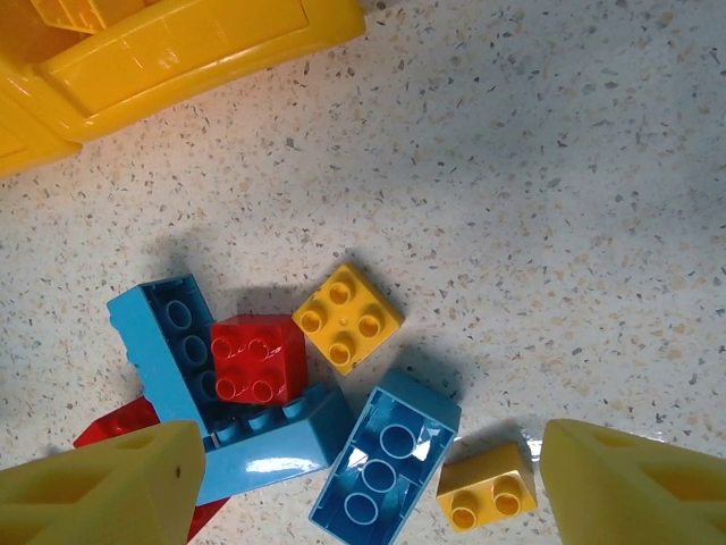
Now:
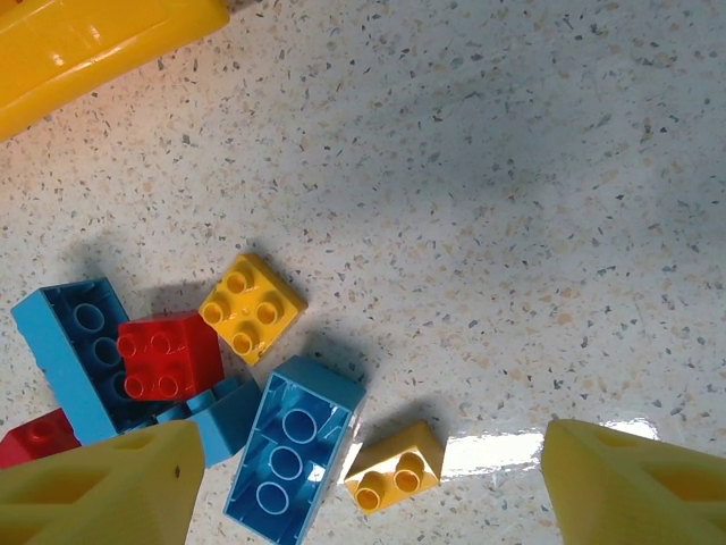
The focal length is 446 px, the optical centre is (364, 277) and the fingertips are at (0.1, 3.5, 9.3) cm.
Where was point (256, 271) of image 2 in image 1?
[359, 283]
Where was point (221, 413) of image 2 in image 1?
[317, 423]
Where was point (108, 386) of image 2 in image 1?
[197, 385]
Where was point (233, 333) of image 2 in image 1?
[329, 342]
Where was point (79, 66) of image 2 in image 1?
[203, 67]
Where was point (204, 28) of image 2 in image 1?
[341, 38]
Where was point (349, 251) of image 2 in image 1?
[454, 269]
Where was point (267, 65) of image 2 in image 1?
[384, 74]
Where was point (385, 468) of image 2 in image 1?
[481, 488]
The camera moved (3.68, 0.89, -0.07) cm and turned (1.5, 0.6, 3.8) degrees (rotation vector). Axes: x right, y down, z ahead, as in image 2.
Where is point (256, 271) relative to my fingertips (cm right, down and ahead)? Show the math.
Same point in image 1: (359, 283)
Lens distortion: small
Corrected for the turn = (359, 283) rotated by (-1.5, -0.6, -3.8) degrees = (355, 295)
Shift in x = 355 - 256 = 99 px
Pixels from centre = 355 - 364 = -9 px
Depth = (focal length * move right - pixels from centre * move ahead) / shift = (446 * 3.68 - (-9) * (-0.07)) / 99 = (1641.28 - 0.63) / 99 = 1640.65 / 99 = 16.6 cm
Right of the camera = (x - centre x) * depth / focal length = (256 - 364) * 16.6 / 446 = -4.0 cm
Down from the camera = (y - centre y) * depth / focal length = (271 - 277) * 16.6 / 446 = -0.2 cm
Offset = (right, down, depth) - fingertips = (-4.0, -0.2, 16.6) - (0.1, 3.5, 9.3) = (-4.1, -3.7, 7.3) cm
Would the fingertips close on that exact spot? no
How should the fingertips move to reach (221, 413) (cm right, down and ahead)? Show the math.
Same point in image 1: (317, 423)
Lens distortion: small
Corrected for the turn = (317, 423) rotated by (-1.5, -0.6, -3.8) degrees = (322, 439)
Shift in x = 322 - 221 = 101 px
Pixels from centre = 322 - 364 = -42 px
Depth = (focal length * move right - pixels from centre * move ahead) / shift = (446 * 3.68 - (-42) * (-0.07)) / 101 = (1641.28 - 2.94) / 101 = 1638.34 / 101 = 16.2 cm
Right of the camera = (x - centre x) * depth / focal length = (221 - 364) * 16.2 / 446 = -5.2 cm
Down from the camera = (y - centre y) * depth / focal length = (413 - 277) * 16.2 / 446 = 4.9 cm
Offset = (right, down, depth) - fingertips = (-5.2, 4.9, 16.2) - (0.1, 3.5, 9.3) = (-5.3, 1.4, 6.9) cm
Would the fingertips close on that exact spot? no
